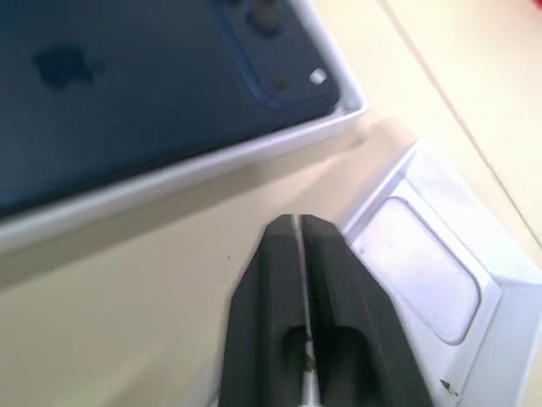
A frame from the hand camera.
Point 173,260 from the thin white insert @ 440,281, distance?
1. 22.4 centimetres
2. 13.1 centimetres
2. 13.1 centimetres
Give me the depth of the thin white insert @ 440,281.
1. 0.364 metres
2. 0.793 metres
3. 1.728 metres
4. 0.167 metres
4. 0.167 metres
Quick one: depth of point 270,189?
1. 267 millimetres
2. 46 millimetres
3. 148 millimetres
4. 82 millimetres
3. 148 millimetres
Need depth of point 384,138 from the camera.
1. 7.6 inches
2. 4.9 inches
1. 7.6 inches
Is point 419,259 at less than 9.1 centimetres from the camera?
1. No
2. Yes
1. No
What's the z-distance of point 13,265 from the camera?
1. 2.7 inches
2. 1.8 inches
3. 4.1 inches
3. 4.1 inches
